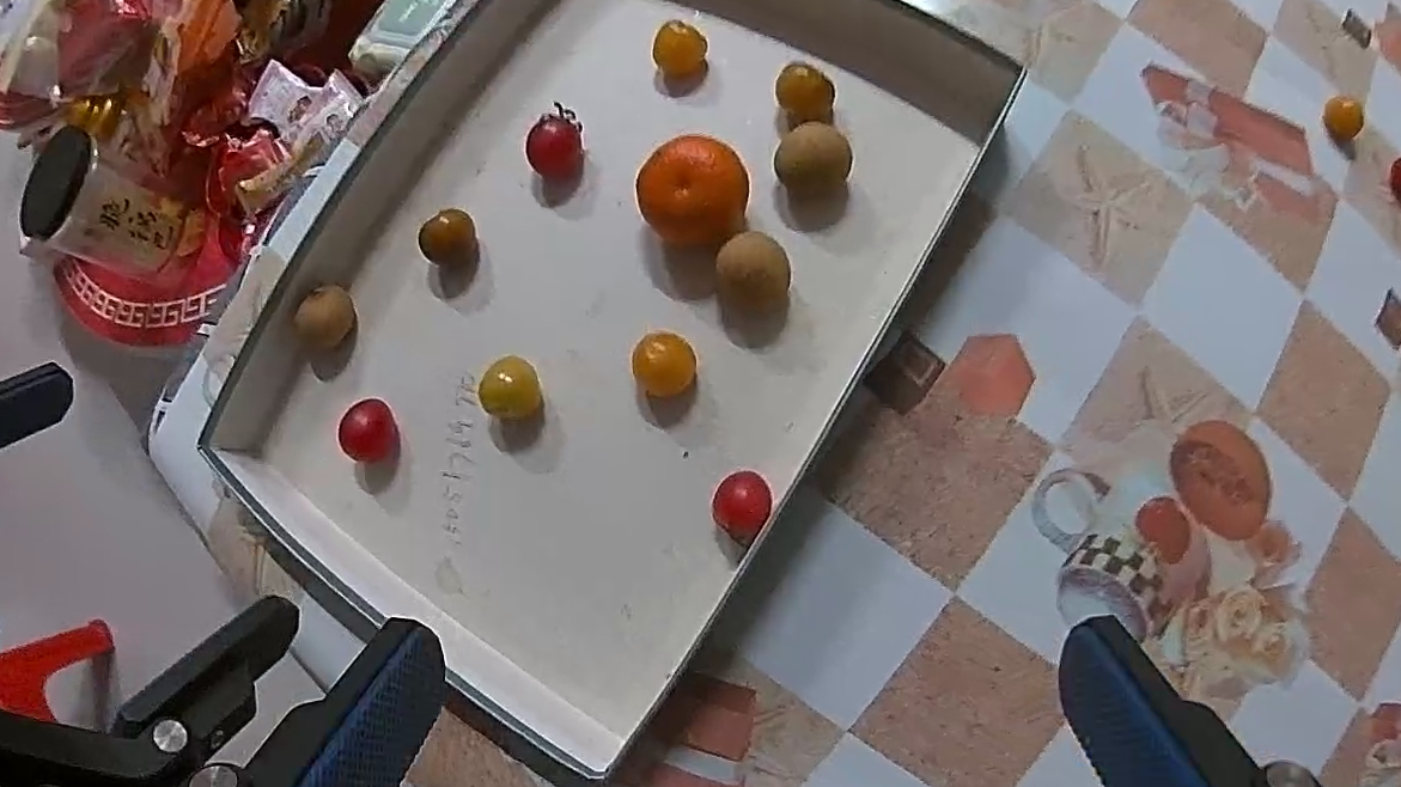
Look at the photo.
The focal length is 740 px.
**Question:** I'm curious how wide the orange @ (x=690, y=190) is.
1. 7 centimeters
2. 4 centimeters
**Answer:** 2.

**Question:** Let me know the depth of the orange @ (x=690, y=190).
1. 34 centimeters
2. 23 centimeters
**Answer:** 2.

